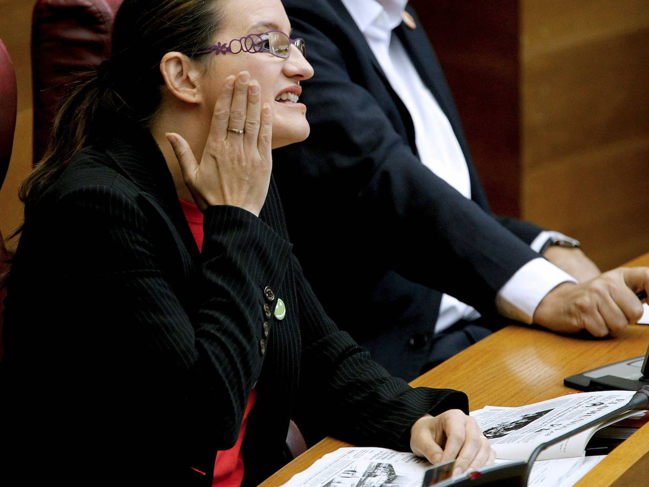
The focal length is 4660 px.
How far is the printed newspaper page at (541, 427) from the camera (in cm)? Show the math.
Edge pixels: (472, 416), (634, 392)
True span ≈ 18.8 cm
Span in the image = √((634 − 472)² + (416 − 392)²) = 164 px
Distance = focal length × true span ÷ span in the image = 4660 × 18.8 ÷ 164 = 534.2 cm
